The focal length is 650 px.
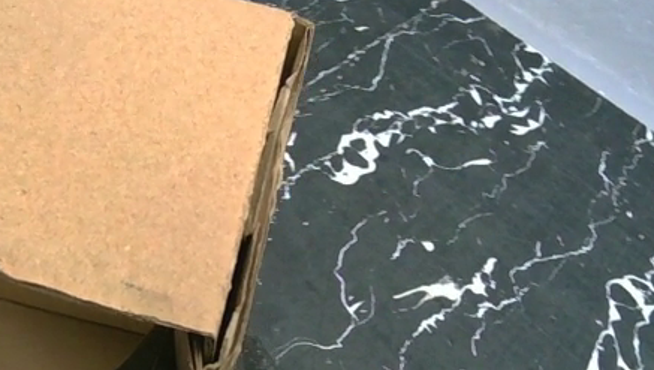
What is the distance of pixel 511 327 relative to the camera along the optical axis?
320 mm

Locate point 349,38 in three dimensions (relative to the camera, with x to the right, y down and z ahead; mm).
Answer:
(12, -90, 422)

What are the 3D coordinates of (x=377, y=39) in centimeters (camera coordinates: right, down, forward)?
(3.0, -9.0, 42.8)

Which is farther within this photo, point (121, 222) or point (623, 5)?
point (623, 5)

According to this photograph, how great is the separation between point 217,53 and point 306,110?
0.888 feet

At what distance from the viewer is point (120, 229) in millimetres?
80

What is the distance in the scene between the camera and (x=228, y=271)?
81mm

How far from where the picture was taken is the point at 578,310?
1.110 feet

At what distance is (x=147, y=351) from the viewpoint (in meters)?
0.112

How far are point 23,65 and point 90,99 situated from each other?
11 millimetres

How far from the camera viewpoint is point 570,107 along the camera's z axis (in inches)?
17.33

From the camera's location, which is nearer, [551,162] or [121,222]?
[121,222]

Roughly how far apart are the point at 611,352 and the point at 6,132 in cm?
31.6

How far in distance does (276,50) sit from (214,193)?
2.9 cm

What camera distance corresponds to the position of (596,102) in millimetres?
450

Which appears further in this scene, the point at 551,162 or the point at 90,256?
the point at 551,162

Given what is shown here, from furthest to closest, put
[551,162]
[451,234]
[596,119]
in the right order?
[596,119] > [551,162] > [451,234]

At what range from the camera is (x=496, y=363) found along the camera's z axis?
0.999 feet

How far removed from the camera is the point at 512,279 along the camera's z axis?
1.111 ft

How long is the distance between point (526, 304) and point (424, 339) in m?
0.062

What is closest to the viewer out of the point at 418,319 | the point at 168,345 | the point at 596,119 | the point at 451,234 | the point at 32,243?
the point at 32,243

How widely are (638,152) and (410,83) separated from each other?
0.483 ft

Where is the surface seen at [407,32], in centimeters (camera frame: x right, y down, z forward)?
(5.0, -9.7, 44.3)
